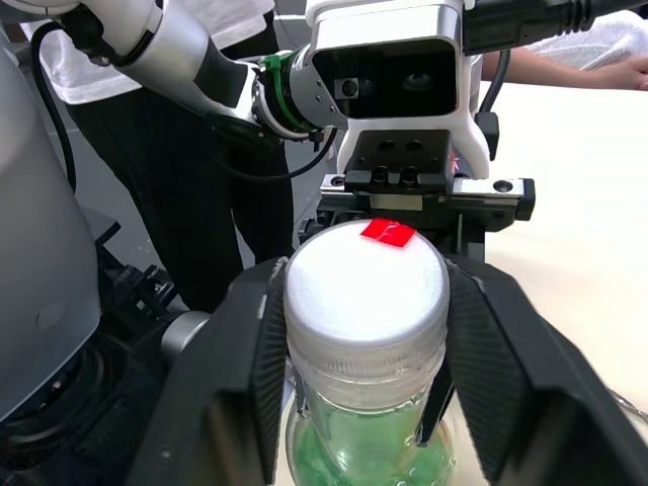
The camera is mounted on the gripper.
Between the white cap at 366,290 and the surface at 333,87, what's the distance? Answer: 7.4 cm.
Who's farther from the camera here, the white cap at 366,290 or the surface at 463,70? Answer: The surface at 463,70.
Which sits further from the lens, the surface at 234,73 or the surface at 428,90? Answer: The surface at 234,73.
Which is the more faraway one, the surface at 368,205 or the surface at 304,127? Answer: The surface at 304,127.
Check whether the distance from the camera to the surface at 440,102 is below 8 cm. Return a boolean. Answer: False
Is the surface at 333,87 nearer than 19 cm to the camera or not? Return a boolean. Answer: True
